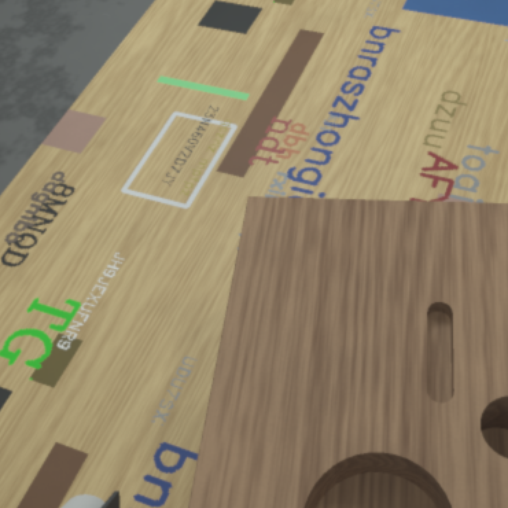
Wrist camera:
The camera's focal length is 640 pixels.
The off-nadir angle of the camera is 38 degrees.
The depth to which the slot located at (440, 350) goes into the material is 5 millimetres.
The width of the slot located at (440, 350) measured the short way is 7 millimetres.
